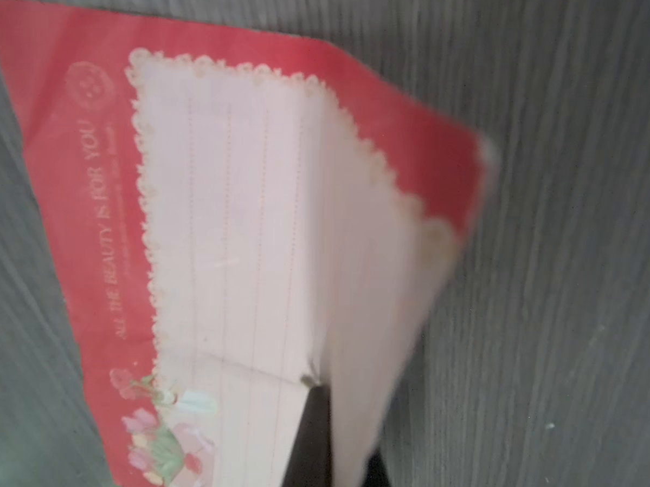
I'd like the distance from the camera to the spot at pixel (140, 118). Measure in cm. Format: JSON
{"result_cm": 7.7}
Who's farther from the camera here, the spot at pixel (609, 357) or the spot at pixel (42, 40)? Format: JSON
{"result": "spot at pixel (609, 357)"}
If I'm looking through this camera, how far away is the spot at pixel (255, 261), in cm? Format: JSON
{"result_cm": 9.4}
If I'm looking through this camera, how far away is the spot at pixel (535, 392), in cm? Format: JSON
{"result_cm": 13.2}
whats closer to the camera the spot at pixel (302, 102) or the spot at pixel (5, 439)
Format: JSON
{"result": "spot at pixel (302, 102)"}
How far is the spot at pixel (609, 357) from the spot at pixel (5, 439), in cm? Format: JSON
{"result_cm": 21.0}
